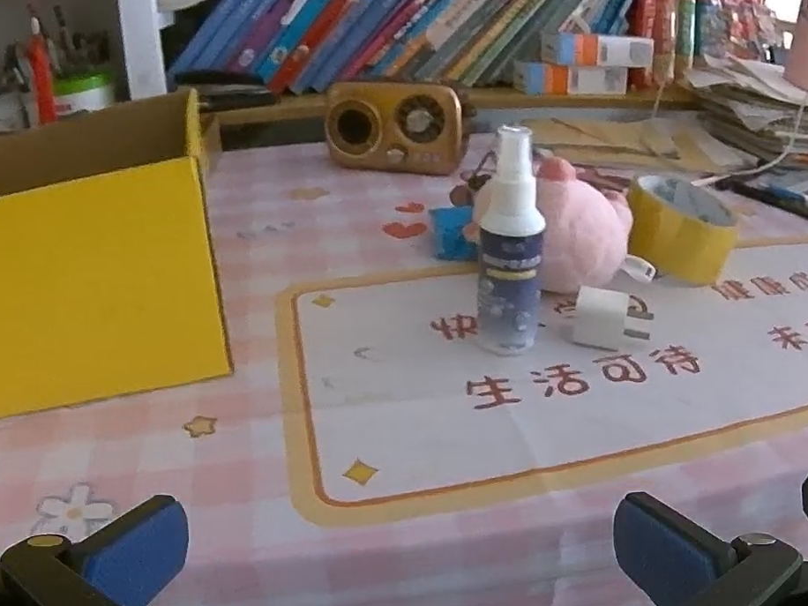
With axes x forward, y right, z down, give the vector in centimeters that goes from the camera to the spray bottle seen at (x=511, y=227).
[31.1, 5.2, -5.4]
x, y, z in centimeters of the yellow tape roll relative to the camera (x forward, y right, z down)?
[39.5, 18.0, -7.3]
